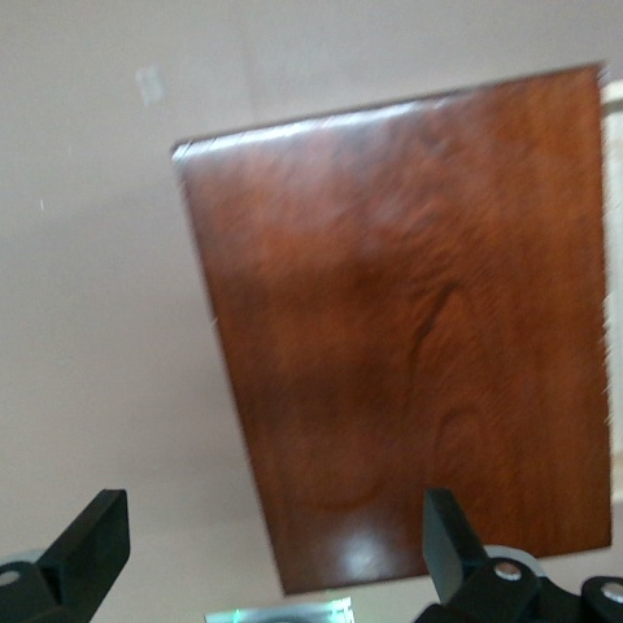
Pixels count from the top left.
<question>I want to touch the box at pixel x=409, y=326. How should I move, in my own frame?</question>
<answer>right by 76 mm, up by 42 mm and forward by 169 mm</answer>
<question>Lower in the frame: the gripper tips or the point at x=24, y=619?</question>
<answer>the point at x=24, y=619</answer>
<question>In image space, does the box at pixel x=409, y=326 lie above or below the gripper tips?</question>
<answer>above</answer>
